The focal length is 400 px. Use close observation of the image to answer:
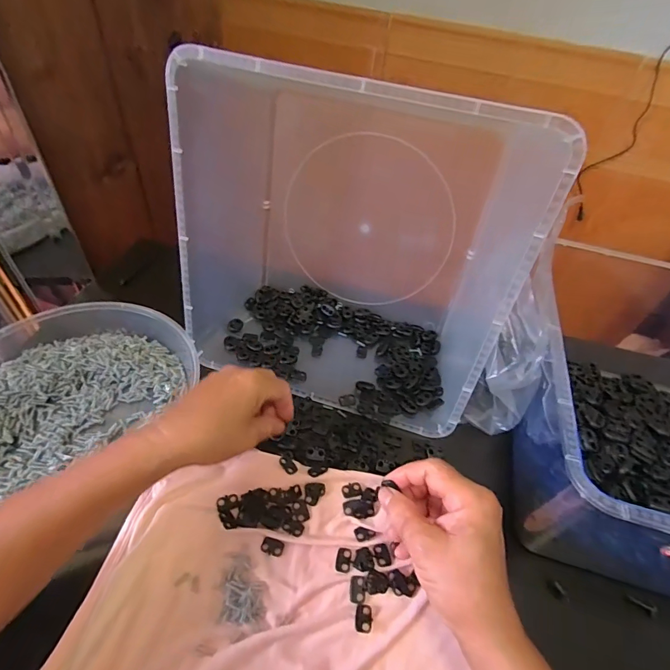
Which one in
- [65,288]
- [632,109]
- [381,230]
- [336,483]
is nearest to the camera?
[336,483]

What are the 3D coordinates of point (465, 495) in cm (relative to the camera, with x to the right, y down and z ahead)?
(8.7, 10.7, 26.6)

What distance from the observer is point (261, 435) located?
0.330m

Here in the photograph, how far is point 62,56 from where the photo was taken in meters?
0.479

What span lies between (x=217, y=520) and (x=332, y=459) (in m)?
0.113

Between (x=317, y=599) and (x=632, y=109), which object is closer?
(x=317, y=599)

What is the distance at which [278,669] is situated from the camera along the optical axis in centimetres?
27.5

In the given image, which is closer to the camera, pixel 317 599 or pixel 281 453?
pixel 317 599

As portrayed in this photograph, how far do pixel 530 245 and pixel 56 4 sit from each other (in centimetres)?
57.9

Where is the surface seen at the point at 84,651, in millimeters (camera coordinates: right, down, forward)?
(-169, 213, 269)

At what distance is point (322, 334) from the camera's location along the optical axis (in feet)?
1.621

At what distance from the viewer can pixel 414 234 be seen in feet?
1.475

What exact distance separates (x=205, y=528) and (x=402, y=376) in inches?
9.78

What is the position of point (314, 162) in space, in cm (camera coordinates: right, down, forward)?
(-2.3, -18.9, 43.5)

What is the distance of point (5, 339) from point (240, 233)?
26.8cm

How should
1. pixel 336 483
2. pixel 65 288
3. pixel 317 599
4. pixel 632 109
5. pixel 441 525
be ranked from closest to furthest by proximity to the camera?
pixel 441 525
pixel 317 599
pixel 336 483
pixel 65 288
pixel 632 109

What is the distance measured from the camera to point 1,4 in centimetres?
41.0

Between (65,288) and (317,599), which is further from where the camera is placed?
(65,288)

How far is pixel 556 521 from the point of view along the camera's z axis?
309 mm

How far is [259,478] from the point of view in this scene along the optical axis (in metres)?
0.358

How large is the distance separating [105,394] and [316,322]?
0.244 m

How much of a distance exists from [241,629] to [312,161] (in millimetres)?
430

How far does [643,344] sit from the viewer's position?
861 millimetres
